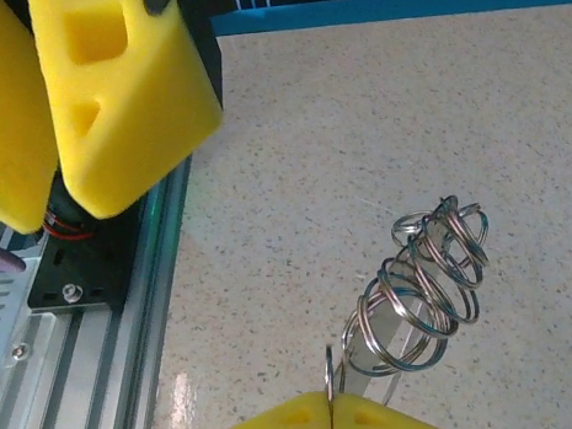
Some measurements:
### Not the pixel distance, the real one: how far is the point at 303,64 from the point at 180,137? Answer in inches. Answer in a sentence.
That's roughly 17.3 inches.

### Which object, the point at 201,416 or the point at 303,64, has more distance to the camera? Answer in a sentence.
That's the point at 303,64.

### The point at 224,42 vs the point at 33,170, which is nearer the lens? Answer in a sentence.
The point at 33,170 is in front.

### Now determine: the point at 353,166 or the point at 297,1, which is farther from the camera? Answer in a sentence.
The point at 297,1 lies farther out.

